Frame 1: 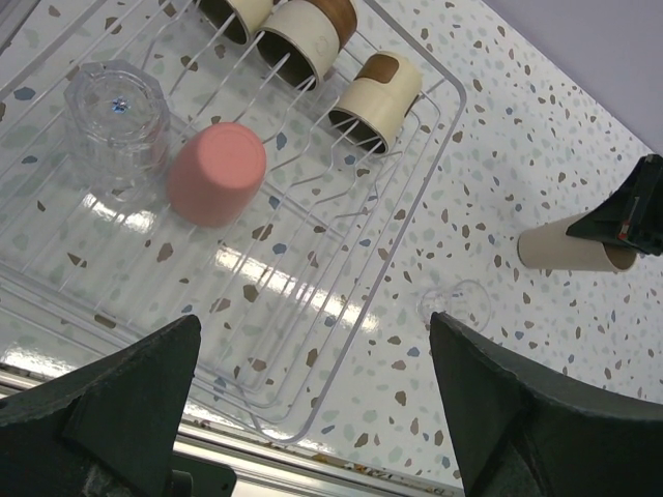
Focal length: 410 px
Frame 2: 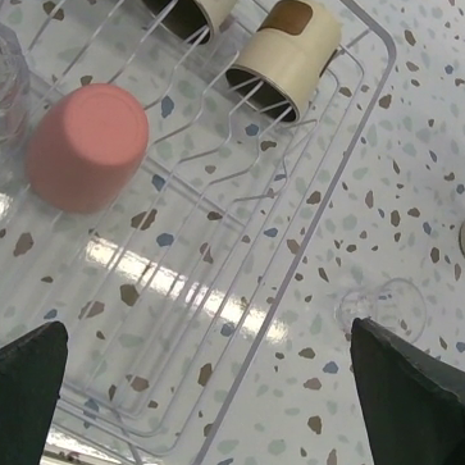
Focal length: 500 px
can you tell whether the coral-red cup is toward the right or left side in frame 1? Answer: Left
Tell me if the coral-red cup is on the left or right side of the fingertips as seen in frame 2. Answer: Left
